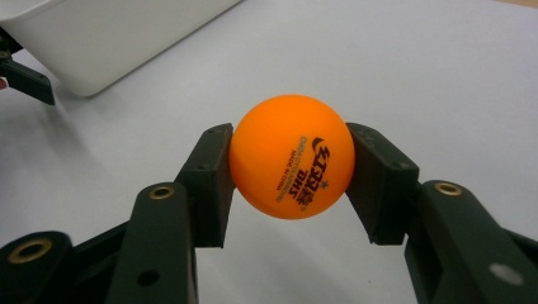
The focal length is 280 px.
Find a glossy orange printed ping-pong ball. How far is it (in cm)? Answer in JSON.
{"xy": [292, 151], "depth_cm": 8.2}
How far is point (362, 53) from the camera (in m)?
0.27
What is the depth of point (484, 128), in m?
0.19
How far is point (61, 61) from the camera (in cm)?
25.7
